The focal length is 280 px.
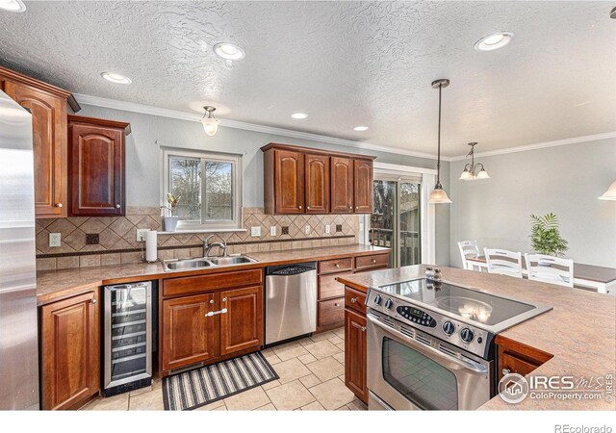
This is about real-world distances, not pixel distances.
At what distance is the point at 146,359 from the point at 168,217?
1.23 metres

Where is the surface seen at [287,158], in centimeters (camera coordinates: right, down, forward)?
(-24, -67, 320)

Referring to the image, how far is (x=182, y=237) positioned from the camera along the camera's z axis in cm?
288

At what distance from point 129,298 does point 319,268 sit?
1.73m

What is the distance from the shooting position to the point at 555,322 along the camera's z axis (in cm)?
122

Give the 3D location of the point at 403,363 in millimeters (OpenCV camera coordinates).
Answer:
(530, 812, 1538)

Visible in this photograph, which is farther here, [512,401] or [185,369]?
[185,369]

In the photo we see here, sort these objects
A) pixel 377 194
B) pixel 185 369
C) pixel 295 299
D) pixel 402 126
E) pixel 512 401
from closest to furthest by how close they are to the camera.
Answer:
pixel 512 401 < pixel 185 369 < pixel 295 299 < pixel 402 126 < pixel 377 194

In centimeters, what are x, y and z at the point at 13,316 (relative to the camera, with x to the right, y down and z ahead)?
(-124, 42, 117)

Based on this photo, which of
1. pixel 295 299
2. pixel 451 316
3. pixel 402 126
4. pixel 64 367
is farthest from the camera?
pixel 402 126

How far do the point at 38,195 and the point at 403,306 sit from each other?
7.99 feet

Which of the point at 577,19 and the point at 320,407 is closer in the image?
the point at 577,19

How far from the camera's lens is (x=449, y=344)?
1276mm

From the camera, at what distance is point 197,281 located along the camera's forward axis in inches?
92.2

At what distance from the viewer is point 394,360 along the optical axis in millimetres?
1595

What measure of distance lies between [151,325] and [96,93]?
6.63 ft

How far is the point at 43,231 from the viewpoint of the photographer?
2271mm

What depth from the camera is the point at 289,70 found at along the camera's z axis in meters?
1.99

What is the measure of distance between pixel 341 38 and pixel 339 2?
28cm

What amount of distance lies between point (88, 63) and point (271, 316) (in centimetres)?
247

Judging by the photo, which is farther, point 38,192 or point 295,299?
point 295,299

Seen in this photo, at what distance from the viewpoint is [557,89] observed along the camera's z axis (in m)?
2.27

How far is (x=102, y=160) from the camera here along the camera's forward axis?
227 centimetres
